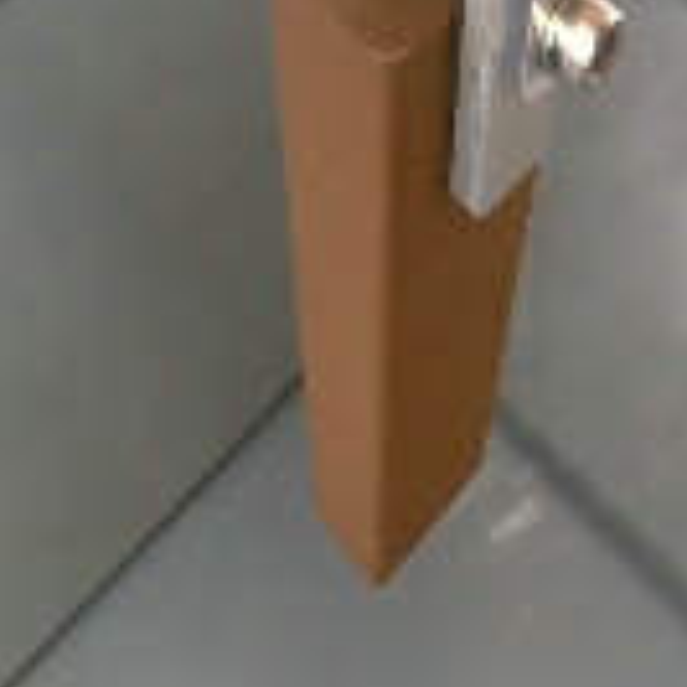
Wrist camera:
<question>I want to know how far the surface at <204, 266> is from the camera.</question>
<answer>~441 mm.</answer>
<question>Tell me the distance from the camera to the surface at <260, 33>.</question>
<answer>~450 mm.</answer>
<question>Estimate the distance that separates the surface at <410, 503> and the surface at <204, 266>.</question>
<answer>~244 mm.</answer>
